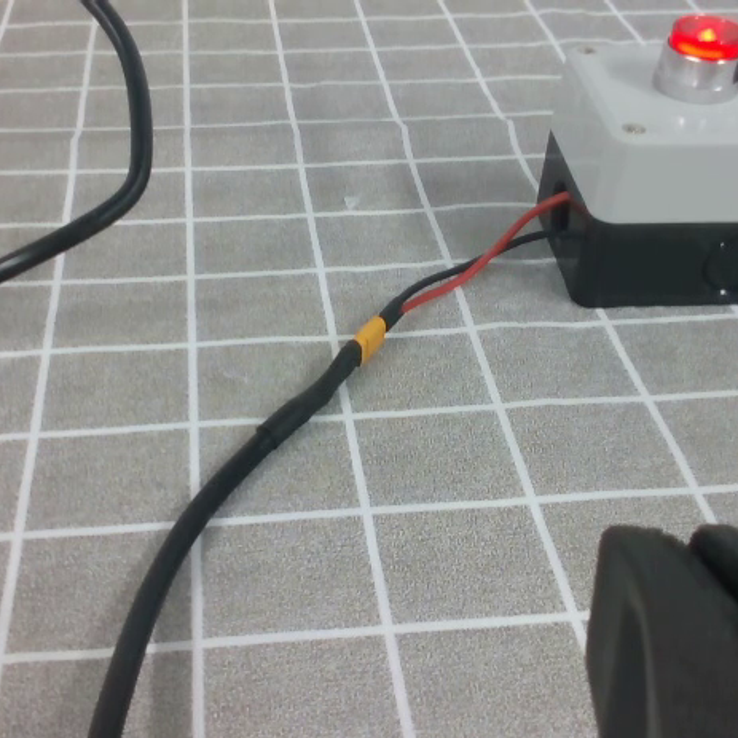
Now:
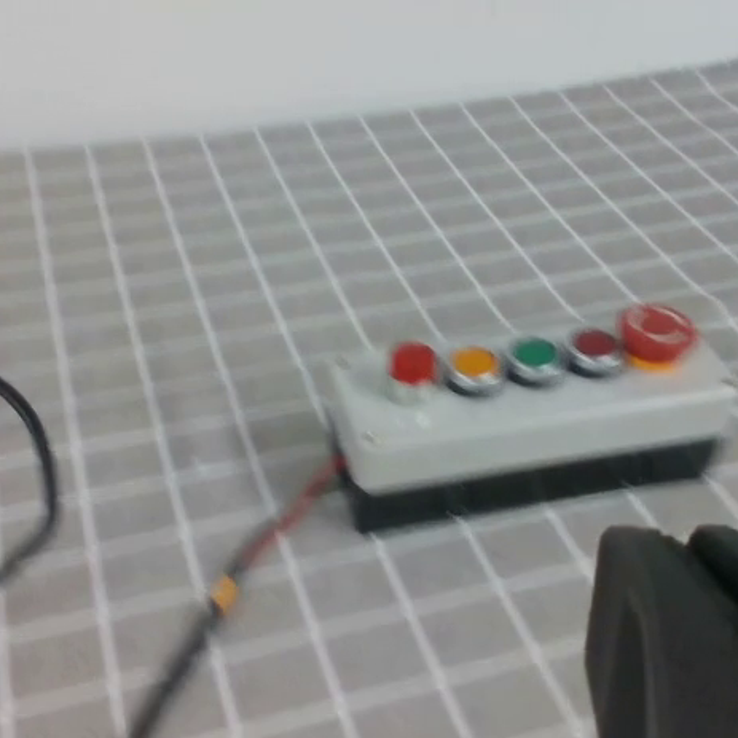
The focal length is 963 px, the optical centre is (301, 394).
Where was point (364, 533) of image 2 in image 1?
[583, 306]
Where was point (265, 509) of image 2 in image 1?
[438, 262]
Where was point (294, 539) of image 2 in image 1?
[477, 297]
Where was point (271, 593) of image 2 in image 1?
[438, 354]
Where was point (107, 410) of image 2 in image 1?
[236, 138]
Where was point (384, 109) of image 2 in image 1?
out of view
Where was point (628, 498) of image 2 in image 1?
out of view
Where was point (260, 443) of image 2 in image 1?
[439, 195]
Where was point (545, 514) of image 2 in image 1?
out of view
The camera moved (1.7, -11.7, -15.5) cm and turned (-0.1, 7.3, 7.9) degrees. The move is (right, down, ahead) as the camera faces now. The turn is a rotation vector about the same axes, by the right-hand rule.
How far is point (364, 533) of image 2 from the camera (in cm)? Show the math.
Match in image 1: (583, 306)
Lens distortion: small
Corrected for the turn = (583, 306) rotated by (0.1, -7.3, -7.9) degrees = (440, 278)
Shift in y = 278 − 533 = -255 px
Pixels from centre = 278 − 394 = -116 px
Depth = (focal length × move down − pixels from centre × move ahead) / shift = (963 × (-11.7) − (-116) × (-15.5)) / (-255) = (-11267.1 − 1798) / (-255) = -13065.1 / (-255) = 51.2 cm
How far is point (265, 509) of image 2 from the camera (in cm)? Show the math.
Match in image 1: (438, 262)
Lens distortion: small
Corrected for the turn = (438, 262) rotated by (0.1, -7.3, -7.9) degrees = (295, 252)
Shift in y = 252 − 509 = -257 px
Pixels from centre = 252 − 394 = -142 px
Depth = (focal length × move down − pixels from centre × move ahead) / shift = (963 × (-11.7) − (-142) × (-15.5)) / (-257) = (-11267.1 − 2201) / (-257) = -13468.1 / (-257) = 52.4 cm
